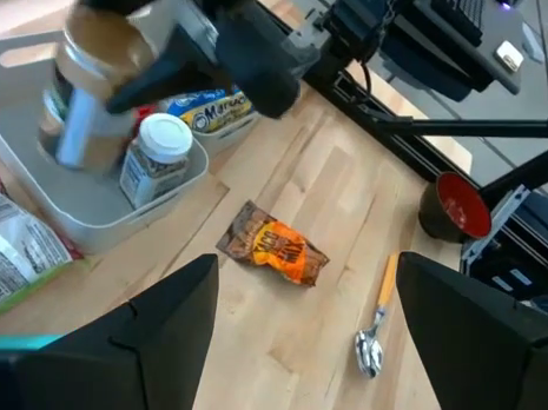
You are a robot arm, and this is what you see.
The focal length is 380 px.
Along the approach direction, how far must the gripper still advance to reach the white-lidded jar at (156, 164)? Roughly 22.4 cm
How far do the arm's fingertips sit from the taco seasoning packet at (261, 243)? Roughly 33.4 cm
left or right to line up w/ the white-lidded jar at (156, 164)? Left
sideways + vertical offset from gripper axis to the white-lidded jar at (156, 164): 11.4 cm left / 2.7 cm down
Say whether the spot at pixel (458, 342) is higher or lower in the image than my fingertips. Lower
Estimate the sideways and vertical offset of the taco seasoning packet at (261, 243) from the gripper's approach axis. 2.8 cm left / 14.0 cm down
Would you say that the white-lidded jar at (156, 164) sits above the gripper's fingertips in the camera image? Yes
